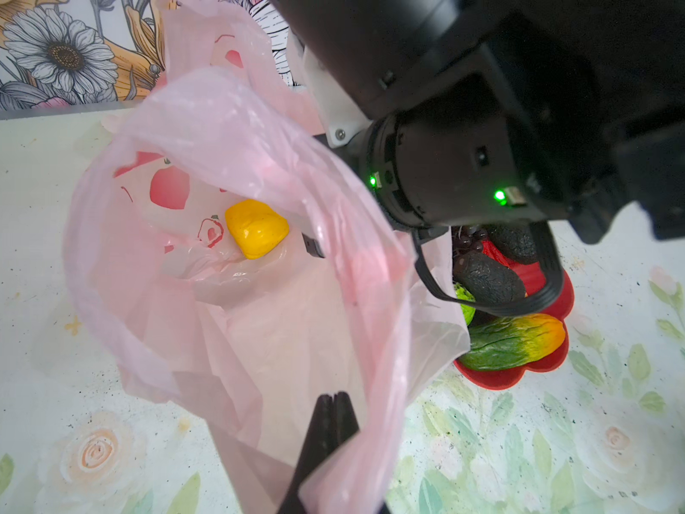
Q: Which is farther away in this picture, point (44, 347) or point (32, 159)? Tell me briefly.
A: point (32, 159)
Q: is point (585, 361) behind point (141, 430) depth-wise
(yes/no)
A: Yes.
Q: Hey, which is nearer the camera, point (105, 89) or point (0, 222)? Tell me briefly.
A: Point (0, 222) is nearer.
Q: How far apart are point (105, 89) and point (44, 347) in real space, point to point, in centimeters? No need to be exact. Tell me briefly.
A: About 40 centimeters, straight-line.
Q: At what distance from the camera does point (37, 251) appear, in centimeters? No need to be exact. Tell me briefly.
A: About 36 centimeters from the camera.
